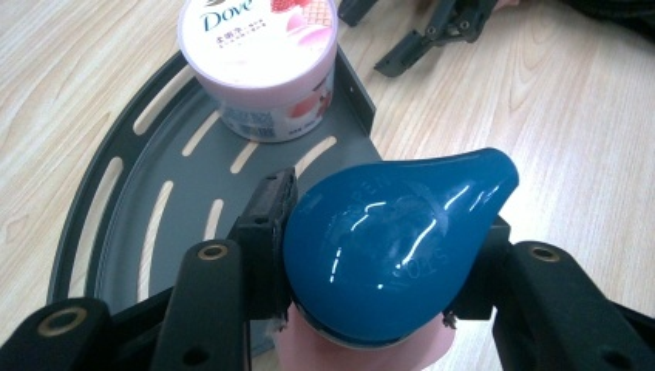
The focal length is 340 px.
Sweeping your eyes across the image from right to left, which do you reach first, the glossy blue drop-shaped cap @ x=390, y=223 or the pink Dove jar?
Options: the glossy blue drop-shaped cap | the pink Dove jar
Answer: the glossy blue drop-shaped cap
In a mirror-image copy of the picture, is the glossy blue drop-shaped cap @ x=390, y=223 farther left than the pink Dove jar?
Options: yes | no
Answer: yes
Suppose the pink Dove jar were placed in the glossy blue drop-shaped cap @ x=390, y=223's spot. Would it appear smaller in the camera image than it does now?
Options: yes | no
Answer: no
